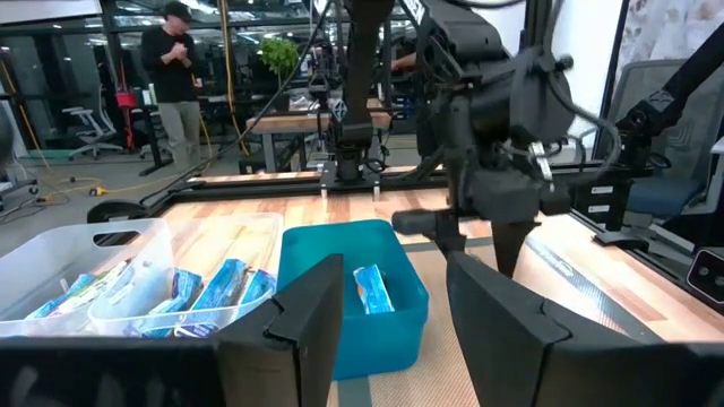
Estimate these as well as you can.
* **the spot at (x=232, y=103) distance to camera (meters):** 3.58
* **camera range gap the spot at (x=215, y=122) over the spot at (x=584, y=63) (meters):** 0.58
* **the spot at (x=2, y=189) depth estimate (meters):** 3.29
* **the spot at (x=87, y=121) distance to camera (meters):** 4.07
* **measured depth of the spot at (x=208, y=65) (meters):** 3.77
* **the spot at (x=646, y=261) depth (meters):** 0.46
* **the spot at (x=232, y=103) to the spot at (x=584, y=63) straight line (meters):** 3.30
